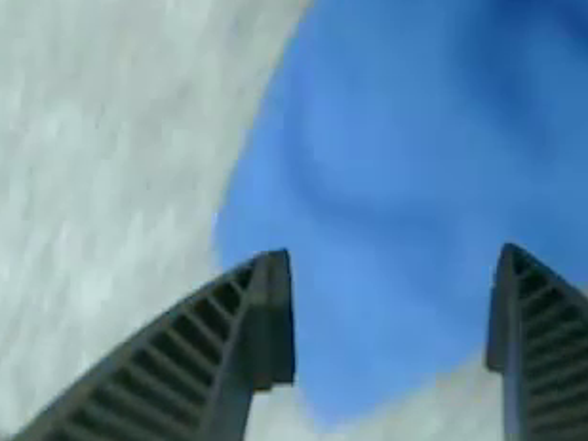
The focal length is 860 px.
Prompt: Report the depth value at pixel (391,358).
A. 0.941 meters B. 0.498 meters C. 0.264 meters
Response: C

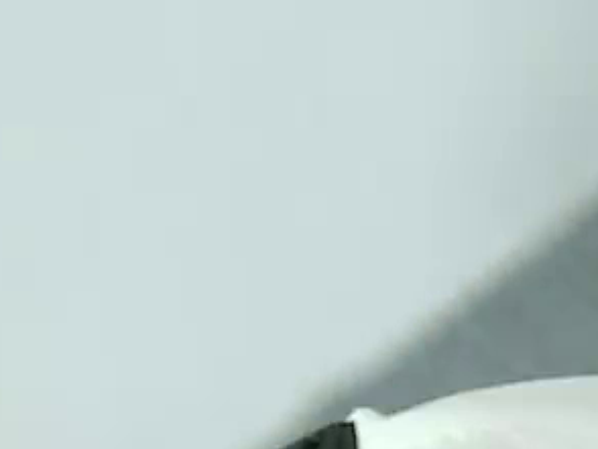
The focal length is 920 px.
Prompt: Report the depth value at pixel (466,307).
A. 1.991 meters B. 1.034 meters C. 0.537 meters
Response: C

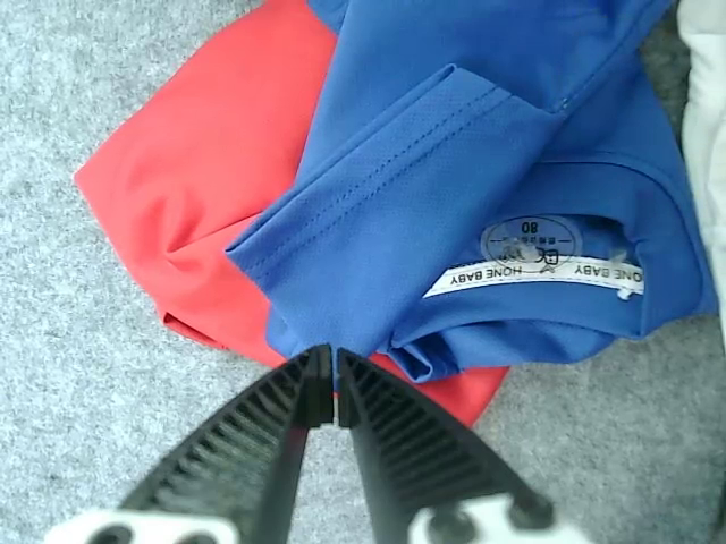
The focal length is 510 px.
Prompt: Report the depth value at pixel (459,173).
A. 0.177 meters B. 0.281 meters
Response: A

